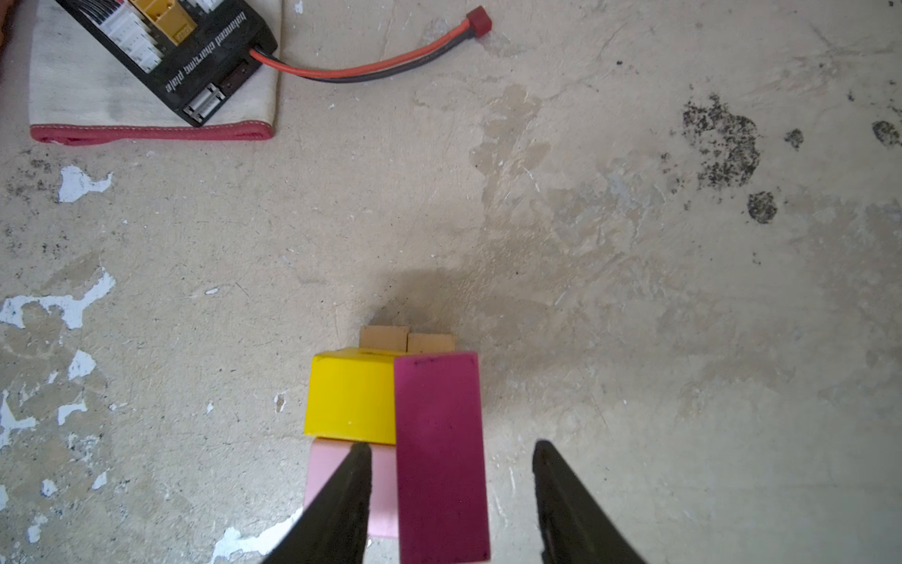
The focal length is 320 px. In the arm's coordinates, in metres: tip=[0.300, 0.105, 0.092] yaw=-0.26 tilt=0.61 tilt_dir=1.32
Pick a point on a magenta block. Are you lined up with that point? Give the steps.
Magenta block: pixel (442, 454)
Where the gripper would land if it went straight down: (446, 451)
Error right in the image ≈ -0.002 m
Error up in the image ≈ -0.001 m
Image right, in the arm's axes = (cos(yaw), sin(yaw)) = (cos(-0.26), sin(-0.26)) = (0.966, -0.257)
Image up, in the arm's axes = (-sin(yaw), cos(yaw)) = (0.257, 0.966)
Move = error right · image right + error up · image up = -0.002 · (0.966, -0.257) + (-0.001) · (0.257, 0.966) = (-0.002, 0.000) m
New position = tip + move = (0.300, 0.105) + (-0.002, 0.000) = (0.298, 0.105) m
Length of the move = √((-0.002)² + 0.000²) = 0.002 m
Lined up (within 0.02 m)? 0.002 < 0.02, so yes
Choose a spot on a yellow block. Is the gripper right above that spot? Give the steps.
Yellow block: pixel (351, 397)
Where the gripper would land if it went straight down: (446, 451)
Error right in the image ≈ -0.036 m
Error up in the image ≈ 0.013 m
Image right, in the arm's axes = (cos(yaw), sin(yaw)) = (cos(-0.26), sin(-0.26)) = (0.966, -0.257)
Image up, in the arm's axes = (-sin(yaw), cos(yaw)) = (0.257, 0.966)
Move = error right · image right + error up · image up = -0.036 · (0.966, -0.257) + 0.013 · (0.257, 0.966) = (-0.031, 0.022) m
New position = tip + move = (0.300, 0.105) + (-0.031, 0.022) = (0.269, 0.127) m
Length of the move = √((-0.031)² + 0.022²) = 0.038 m
Lined up (within 0.02 m)? 0.038 ≥ 0.02, so no
